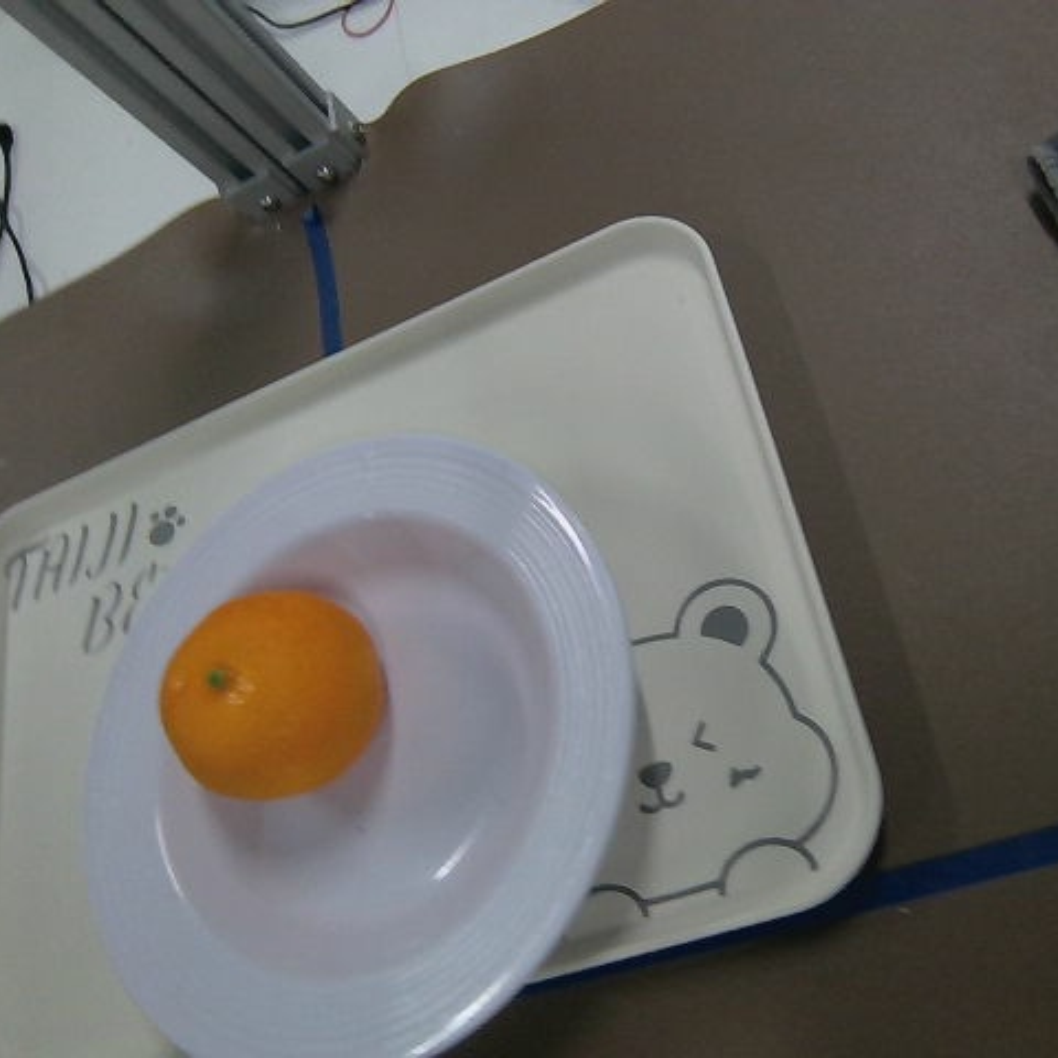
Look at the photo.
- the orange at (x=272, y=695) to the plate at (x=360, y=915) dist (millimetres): 83
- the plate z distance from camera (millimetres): 350
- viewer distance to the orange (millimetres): 339
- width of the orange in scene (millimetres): 73
